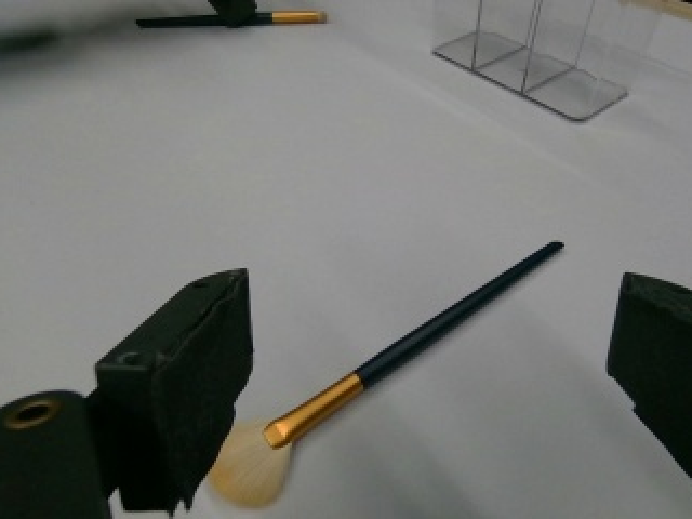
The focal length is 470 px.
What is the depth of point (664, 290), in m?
0.085
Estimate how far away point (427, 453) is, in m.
0.150
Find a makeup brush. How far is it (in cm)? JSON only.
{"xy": [245, 476], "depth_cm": 14.2}
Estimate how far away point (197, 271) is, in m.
0.203
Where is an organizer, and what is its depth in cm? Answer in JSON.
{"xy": [559, 48], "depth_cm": 25.5}
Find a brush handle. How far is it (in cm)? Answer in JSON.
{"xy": [396, 355], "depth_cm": 16.9}
